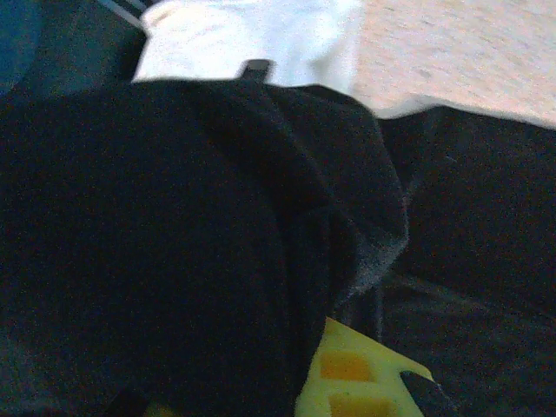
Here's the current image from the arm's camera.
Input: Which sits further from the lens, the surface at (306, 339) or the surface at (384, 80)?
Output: The surface at (384, 80)
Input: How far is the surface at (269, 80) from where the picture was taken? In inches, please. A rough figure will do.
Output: 10 inches
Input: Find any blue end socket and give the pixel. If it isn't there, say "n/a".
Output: n/a
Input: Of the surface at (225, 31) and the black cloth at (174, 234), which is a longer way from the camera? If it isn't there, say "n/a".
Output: The surface at (225, 31)
